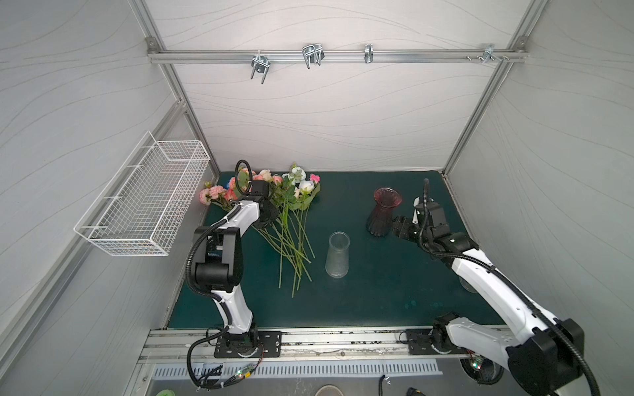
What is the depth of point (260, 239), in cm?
99.5
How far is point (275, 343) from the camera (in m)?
0.750
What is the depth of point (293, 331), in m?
0.783
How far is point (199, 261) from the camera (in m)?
0.505
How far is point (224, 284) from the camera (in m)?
0.505
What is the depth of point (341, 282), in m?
0.888
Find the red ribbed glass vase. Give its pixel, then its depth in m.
(380, 225), 0.950 m
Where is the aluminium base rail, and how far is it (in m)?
(321, 343), 0.764 m
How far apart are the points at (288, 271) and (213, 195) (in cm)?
48.6
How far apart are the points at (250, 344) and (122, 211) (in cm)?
50.0
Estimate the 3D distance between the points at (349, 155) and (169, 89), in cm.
79.6
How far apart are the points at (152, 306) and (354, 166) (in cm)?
99.6
